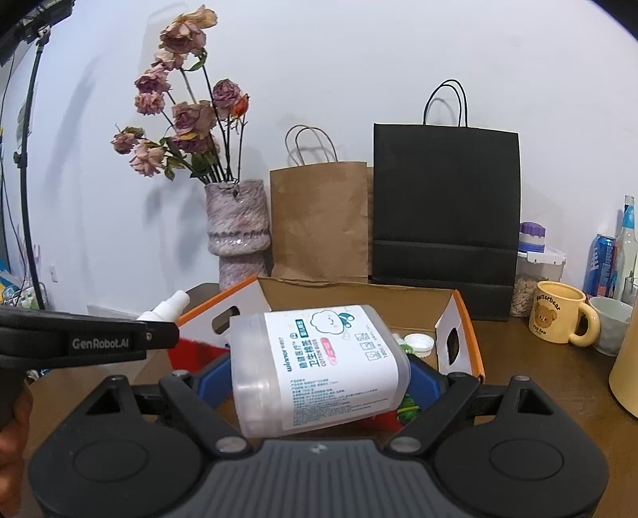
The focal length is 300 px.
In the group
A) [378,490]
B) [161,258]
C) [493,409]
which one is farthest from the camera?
[161,258]

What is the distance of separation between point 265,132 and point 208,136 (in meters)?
0.175

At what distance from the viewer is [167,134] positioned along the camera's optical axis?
664 mm

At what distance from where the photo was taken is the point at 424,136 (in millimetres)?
418

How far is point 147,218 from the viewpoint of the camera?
770 millimetres

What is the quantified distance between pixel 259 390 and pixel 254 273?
521mm

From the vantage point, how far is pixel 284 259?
0.616 meters

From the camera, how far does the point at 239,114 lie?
37.4cm

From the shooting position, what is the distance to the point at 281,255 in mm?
617

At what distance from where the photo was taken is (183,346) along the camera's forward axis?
11.56 inches

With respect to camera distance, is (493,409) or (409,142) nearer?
(493,409)

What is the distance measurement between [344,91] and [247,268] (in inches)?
16.85

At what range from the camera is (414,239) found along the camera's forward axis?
0.470m

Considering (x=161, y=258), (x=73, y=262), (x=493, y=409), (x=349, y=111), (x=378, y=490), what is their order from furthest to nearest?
(x=73, y=262) → (x=161, y=258) → (x=349, y=111) → (x=493, y=409) → (x=378, y=490)

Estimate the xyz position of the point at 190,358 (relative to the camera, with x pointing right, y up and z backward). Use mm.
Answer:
(-143, -77, -298)

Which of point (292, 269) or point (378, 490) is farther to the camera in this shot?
point (292, 269)

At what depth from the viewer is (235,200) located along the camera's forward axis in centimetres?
53.7

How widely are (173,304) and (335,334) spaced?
14.5 cm

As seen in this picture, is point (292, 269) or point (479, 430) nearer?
point (479, 430)

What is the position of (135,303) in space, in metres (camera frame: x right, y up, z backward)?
(-0.653, -0.053, -0.900)

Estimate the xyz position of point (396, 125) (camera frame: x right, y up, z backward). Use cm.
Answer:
(12.6, 27.0, -42.8)

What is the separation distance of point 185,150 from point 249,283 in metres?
0.277

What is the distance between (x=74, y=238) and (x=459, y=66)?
1.457m
